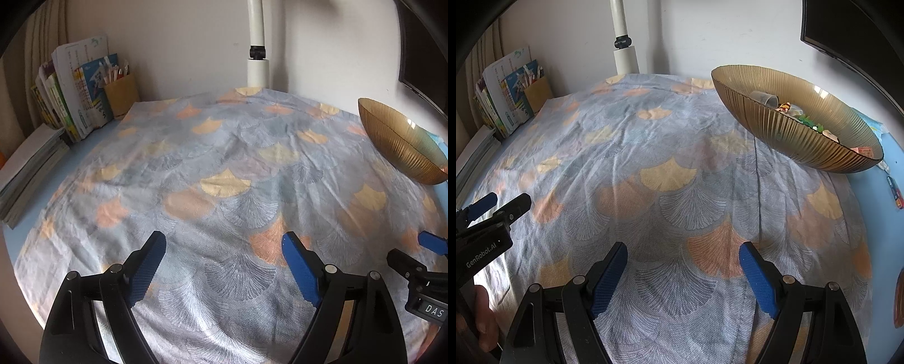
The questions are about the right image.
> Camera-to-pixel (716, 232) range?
approximately 12.6 cm
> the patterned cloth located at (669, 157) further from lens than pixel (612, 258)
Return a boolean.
true
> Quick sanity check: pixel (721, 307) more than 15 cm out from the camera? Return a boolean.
false
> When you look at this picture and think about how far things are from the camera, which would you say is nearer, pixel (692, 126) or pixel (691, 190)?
pixel (691, 190)
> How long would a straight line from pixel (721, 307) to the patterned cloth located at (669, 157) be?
approximately 14.9 cm
